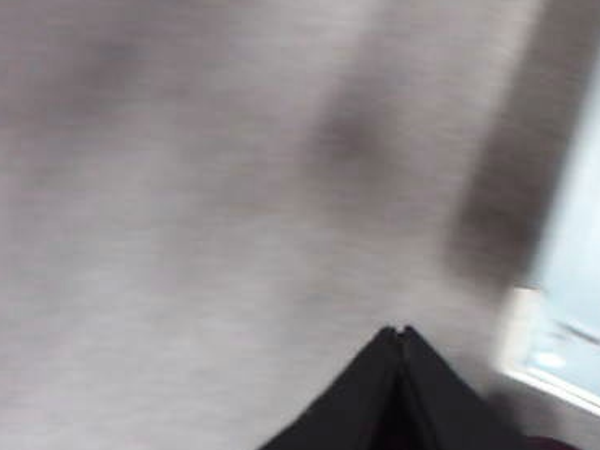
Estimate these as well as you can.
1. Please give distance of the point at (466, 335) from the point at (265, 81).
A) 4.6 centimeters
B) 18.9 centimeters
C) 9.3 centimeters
C
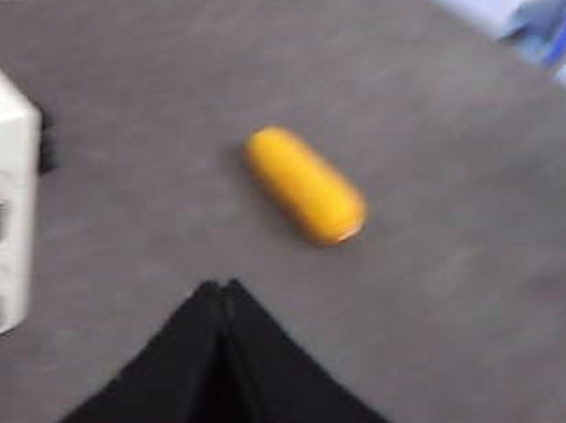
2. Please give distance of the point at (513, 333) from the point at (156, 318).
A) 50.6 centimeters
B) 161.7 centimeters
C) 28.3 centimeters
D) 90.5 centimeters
C
